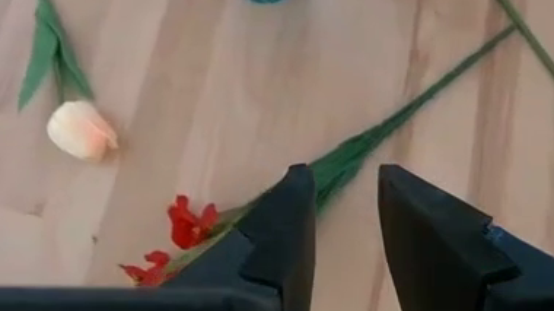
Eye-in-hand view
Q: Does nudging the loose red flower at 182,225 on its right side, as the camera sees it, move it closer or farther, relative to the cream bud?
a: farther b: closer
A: b
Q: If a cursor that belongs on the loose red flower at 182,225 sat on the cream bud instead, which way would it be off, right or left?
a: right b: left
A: b
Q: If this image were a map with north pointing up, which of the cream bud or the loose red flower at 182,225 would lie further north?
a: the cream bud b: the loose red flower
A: a
